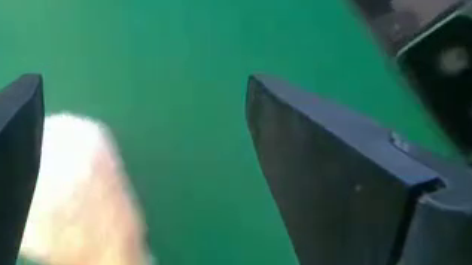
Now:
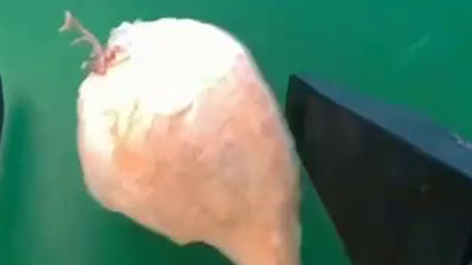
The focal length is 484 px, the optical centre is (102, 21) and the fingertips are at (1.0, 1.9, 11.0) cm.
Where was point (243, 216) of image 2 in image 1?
[94, 253]
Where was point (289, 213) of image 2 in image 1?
[135, 248]
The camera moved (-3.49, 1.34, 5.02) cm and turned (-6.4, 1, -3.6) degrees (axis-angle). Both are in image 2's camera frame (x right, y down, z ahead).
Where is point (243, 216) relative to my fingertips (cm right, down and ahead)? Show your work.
Same point in image 1: (94, 253)
Lens distortion: small
Without the rotation = (94, 253) rotated by (6.4, -1, 3.6) degrees = (74, 189)
Parallax in x = 74 - 243 = -169 px
Pixels from centre = 74 - 102 = -28 px
Depth = (focal length × move right - pixels from centre × move ahead) / parallax = (484 × (-3.49) - (-28) × 5.02) / (-169) = (-1689.16 - (-140.56)) / (-169) = -1548.6 / (-169) = 9.2 cm
Right of the camera = (x - centre x) × depth / focal length = (243 - 102) × 9.2 / 484 = 2.7 cm
Down from the camera = (y - centre y) × depth / focal length = (216 - 21) × 9.2 / 484 = 3.7 cm
Offset = (right, down, depth) - fingertips = (2.7, 3.7, 9.2) - (1.0, 1.9, 11.0) = (1.7, 1.8, -1.8) cm
Between the fingers? maybe
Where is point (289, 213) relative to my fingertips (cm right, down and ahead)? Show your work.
Same point in image 1: (135, 248)
Lens distortion: small
Without the rotation = (135, 248) rotated by (6.4, -1, 3.6) degrees = (113, 186)
Parallax in x = 113 - 289 = -176 px
Pixels from centre = 113 - 102 = 11 px
Depth = (focal length × move right - pixels from centre × move ahead) / parallax = (484 × (-3.49) - 11 × 5.02) / (-176) = (-1689.16 - 55.22) / (-176) = -1744.38 / (-176) = 9.9 cm
Right of the camera = (x - centre x) × depth / focal length = (289 - 102) × 9.9 / 484 = 3.8 cm
Down from the camera = (y - centre y) × depth / focal length = (213 - 21) × 9.9 / 484 = 3.9 cm
Offset = (right, down, depth) - fingertips = (3.8, 3.9, 9.9) - (1.0, 1.9, 11.0) = (2.8, 2.0, -1.1) cm
Between the fingers? maybe
